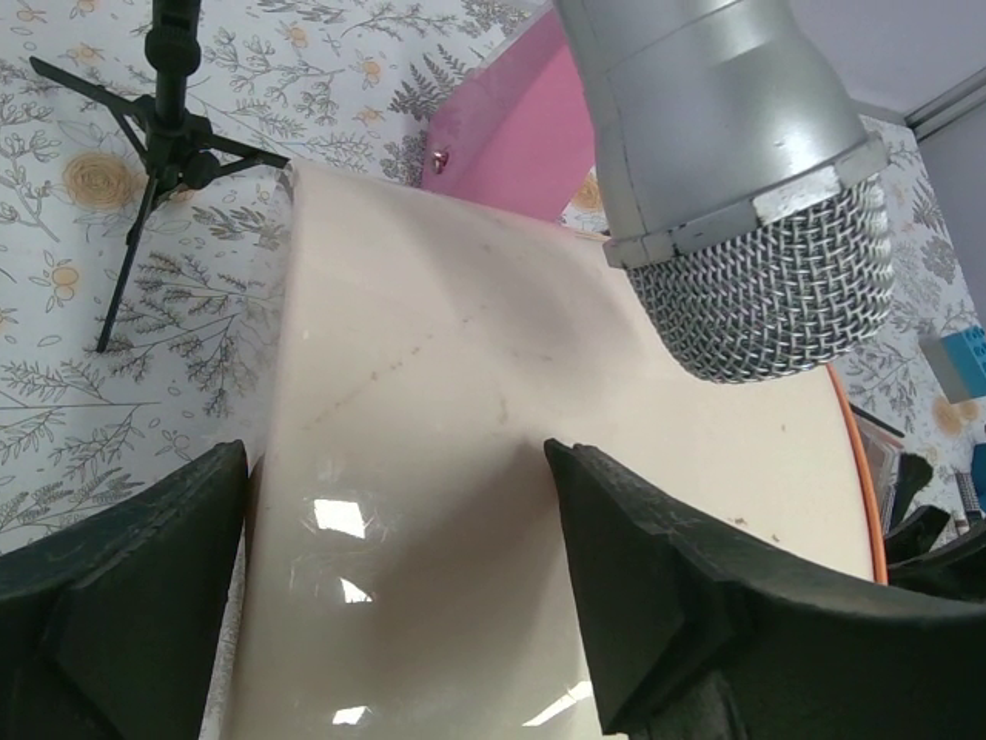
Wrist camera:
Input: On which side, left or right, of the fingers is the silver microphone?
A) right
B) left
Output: A)
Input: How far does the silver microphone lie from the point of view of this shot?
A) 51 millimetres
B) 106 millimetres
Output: B)
